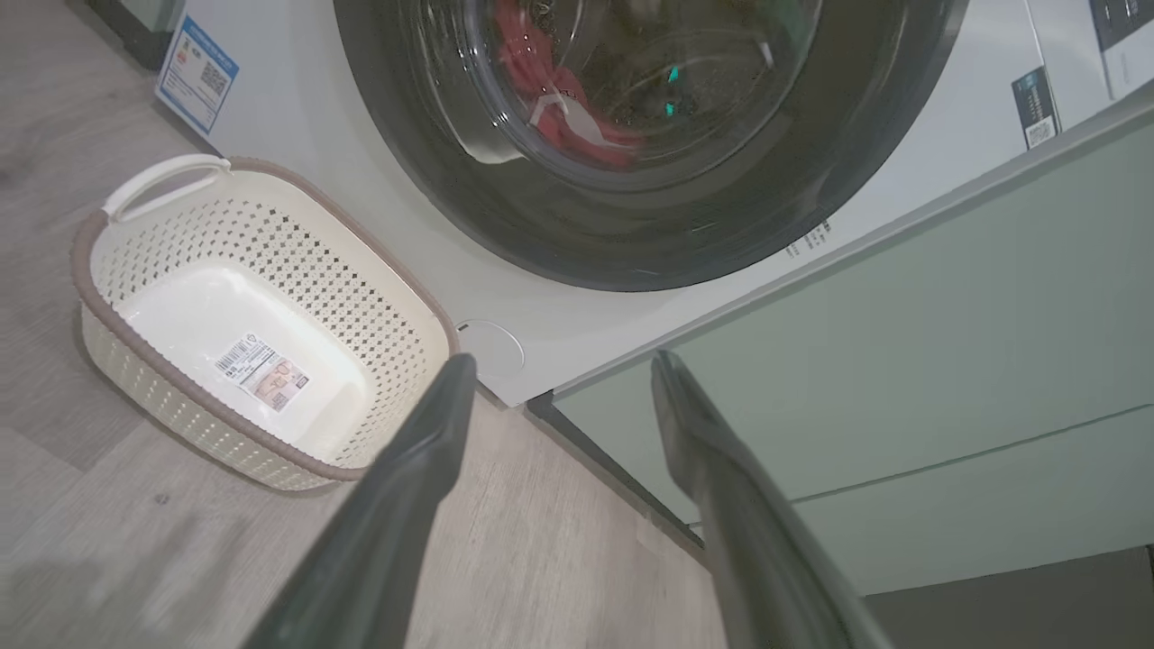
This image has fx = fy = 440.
<question>Width across the paper label at 266,375, please.</question>
<answer>approx. 0.055 m</answer>
<question>Between the paper label at 266,375 and the washing machine at 610,160, how far is it?</question>
<answer>approx. 0.470 m</answer>
